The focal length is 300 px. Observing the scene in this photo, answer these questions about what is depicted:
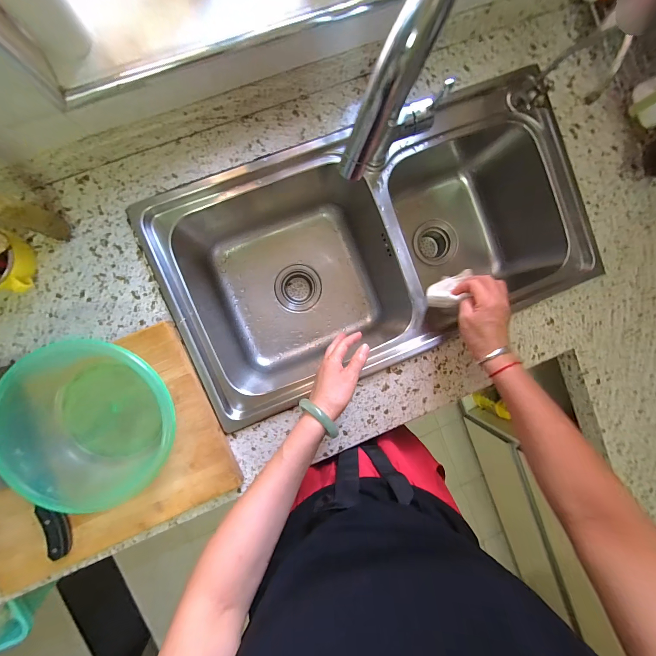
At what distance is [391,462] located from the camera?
0.492m

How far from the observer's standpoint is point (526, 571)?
50.86 inches

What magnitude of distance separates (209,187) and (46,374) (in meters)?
0.360

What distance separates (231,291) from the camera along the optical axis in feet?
2.268

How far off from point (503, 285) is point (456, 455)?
4.018 feet

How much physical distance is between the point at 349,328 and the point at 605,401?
20.51 inches

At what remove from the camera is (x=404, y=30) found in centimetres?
18.4

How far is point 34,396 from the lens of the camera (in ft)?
1.355

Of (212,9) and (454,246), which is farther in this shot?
(454,246)

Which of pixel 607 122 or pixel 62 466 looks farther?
pixel 607 122

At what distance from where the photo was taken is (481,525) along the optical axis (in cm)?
139.6

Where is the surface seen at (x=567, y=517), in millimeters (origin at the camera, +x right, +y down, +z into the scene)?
(256, 203, 323)

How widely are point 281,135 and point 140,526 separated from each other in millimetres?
670

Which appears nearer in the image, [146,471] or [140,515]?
[146,471]

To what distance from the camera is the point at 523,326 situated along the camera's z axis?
1.839 feet

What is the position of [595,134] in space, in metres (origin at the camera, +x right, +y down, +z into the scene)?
(0.489, -0.354, 0.554)

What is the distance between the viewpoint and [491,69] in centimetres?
53.3

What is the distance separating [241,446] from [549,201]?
2.382ft

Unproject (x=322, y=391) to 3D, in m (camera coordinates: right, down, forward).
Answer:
(-0.007, 0.085, 0.404)

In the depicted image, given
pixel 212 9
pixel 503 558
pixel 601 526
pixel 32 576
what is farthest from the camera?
pixel 503 558

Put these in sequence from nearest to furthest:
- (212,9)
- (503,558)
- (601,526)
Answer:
(601,526), (212,9), (503,558)

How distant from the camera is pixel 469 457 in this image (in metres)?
1.443

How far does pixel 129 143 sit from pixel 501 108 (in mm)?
630
